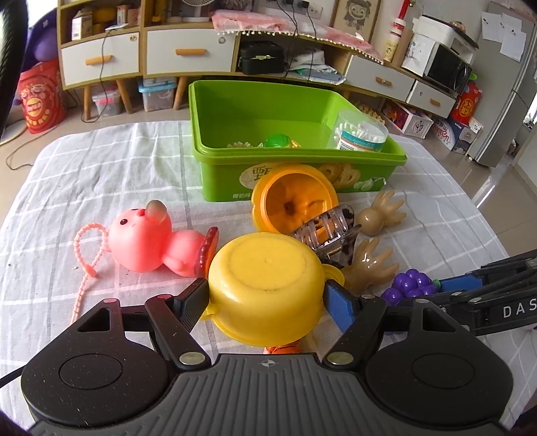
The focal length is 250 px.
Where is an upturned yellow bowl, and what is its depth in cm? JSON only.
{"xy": [267, 285], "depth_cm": 12.4}
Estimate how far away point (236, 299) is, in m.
0.120
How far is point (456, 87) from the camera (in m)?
1.088
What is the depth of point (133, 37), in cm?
65.2
